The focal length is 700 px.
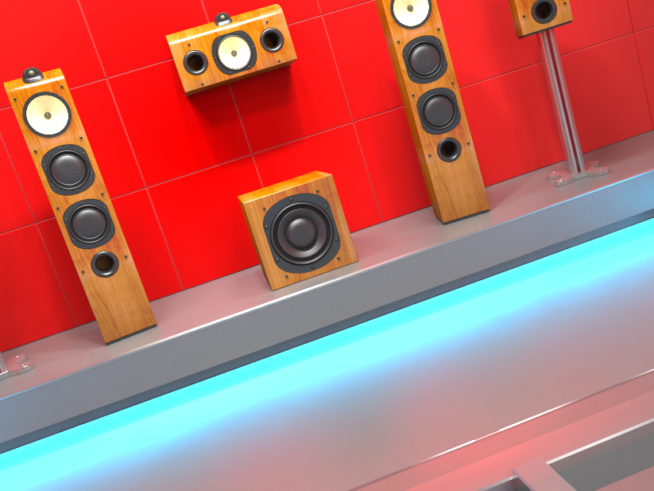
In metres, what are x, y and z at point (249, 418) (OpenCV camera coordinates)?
(-0.25, 0.55, 2.25)

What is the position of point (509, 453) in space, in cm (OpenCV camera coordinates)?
(9, 10, 34)

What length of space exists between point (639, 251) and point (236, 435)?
1.64 meters

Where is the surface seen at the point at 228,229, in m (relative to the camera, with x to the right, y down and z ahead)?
(-0.46, -0.07, 3.28)

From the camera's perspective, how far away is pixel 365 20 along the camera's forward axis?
3.26 meters

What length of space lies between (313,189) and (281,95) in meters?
0.73

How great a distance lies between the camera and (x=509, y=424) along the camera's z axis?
1.73 meters

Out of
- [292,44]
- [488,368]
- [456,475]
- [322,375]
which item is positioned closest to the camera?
[456,475]

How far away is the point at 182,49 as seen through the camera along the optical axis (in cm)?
291

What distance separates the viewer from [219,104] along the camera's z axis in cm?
320

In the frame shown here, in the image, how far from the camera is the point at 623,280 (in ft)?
7.93

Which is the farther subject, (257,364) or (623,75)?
(623,75)

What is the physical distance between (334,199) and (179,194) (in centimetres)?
86

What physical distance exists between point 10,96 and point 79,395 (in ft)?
3.54

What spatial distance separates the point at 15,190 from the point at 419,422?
2132 mm

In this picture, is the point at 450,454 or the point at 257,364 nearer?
the point at 450,454

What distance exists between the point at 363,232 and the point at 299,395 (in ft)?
3.86

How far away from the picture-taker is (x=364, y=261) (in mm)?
2751

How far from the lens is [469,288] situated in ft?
9.34

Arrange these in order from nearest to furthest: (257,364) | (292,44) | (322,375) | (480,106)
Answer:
(322,375) → (257,364) → (292,44) → (480,106)

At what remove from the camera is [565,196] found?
9.09 feet

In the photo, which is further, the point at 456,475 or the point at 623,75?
the point at 623,75

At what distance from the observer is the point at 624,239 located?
2.85m
